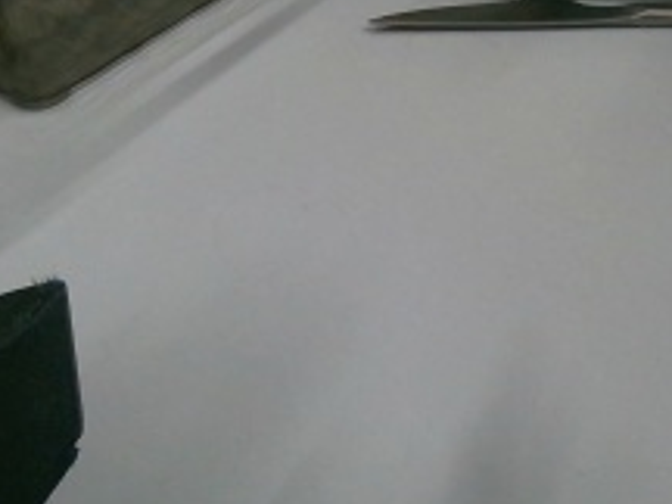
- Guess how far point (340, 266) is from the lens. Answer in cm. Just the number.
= 18.5
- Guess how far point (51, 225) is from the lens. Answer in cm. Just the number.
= 18.5
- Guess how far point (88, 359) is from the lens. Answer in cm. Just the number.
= 15.8
